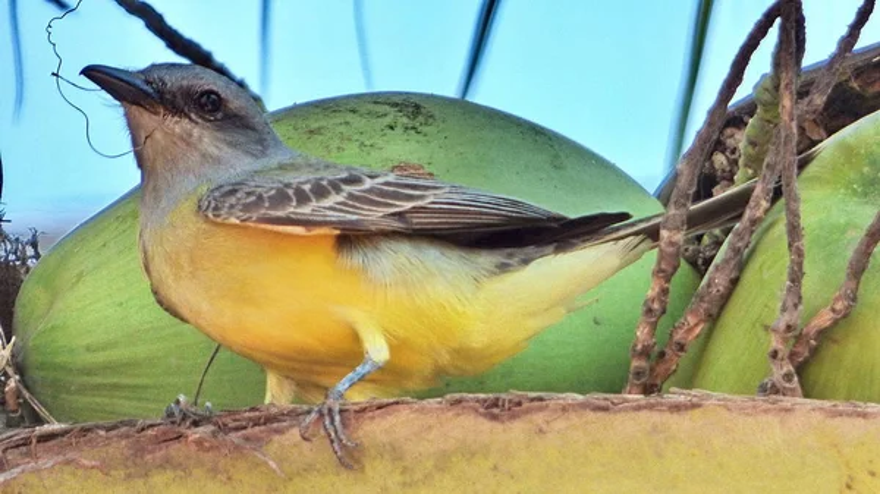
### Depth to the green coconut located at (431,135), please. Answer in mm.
The green coconut located at (431,135) sits about 606mm away.

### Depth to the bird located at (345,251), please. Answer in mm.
The bird located at (345,251) sits about 534mm away.

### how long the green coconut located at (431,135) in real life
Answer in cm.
I'd put the green coconut located at (431,135) at 19.1cm.

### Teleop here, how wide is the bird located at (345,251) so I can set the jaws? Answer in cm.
Roughly 7.2cm.

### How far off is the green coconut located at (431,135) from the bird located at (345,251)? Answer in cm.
It comes to 8.3cm.

